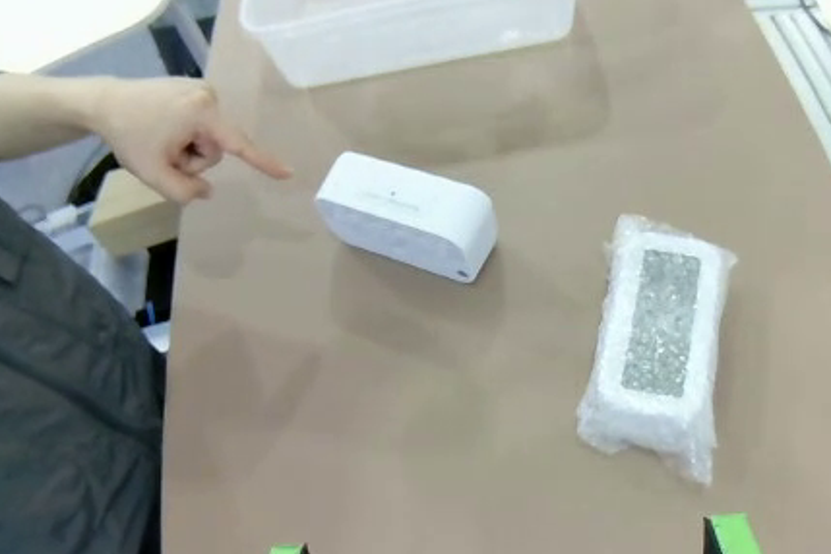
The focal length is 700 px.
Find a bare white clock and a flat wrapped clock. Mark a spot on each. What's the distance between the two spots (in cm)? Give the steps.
Bare white clock: at (403, 215), depth ≈ 50.0 cm
Flat wrapped clock: at (655, 332), depth ≈ 45.8 cm
Offset in the image plane ≈ 19.2 cm
Depth offset = 50.0 - 45.8 = 4.2 cm
Distance = sqrt(offset in the image plane^2 + depth offset^2) = sqrt(19.2^2 + 4.2^2) = 19.7 cm
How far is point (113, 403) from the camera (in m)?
0.57
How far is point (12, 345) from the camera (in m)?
0.47
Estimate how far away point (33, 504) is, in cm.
47.4
